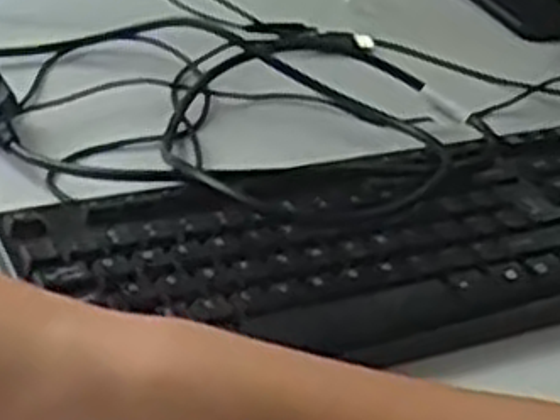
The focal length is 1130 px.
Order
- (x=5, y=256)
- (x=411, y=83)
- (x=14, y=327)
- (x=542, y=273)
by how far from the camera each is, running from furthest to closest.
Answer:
(x=411, y=83) → (x=542, y=273) → (x=5, y=256) → (x=14, y=327)

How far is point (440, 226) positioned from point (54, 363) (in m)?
0.270

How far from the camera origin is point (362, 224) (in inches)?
22.07

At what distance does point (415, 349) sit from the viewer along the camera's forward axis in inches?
20.59

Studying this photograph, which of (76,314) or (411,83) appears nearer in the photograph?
(76,314)

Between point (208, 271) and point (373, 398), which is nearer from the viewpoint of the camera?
point (373, 398)

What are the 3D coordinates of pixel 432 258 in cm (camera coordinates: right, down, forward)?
(7.3, 2.3, 55.2)

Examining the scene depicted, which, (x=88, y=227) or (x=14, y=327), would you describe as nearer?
(x=14, y=327)

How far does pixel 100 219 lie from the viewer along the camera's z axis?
534mm

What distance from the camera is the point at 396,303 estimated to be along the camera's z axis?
1.727 ft

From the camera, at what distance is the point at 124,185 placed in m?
0.580

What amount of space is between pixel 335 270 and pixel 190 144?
5.93 inches

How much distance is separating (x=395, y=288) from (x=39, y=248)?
16.5 cm

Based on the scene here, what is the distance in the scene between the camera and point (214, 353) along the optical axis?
1.229 feet

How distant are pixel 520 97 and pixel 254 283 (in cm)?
34.5

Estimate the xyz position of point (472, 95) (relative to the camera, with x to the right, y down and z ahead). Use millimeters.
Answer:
(135, -80, 798)

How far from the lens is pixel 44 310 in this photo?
368 mm

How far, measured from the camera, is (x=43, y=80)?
2.309 feet

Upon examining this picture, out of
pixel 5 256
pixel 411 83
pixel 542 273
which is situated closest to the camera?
pixel 5 256

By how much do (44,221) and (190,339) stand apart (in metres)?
0.174

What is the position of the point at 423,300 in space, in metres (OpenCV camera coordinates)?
(0.066, 0.042, 0.530)

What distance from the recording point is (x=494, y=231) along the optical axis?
0.582 meters

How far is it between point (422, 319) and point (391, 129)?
180 mm
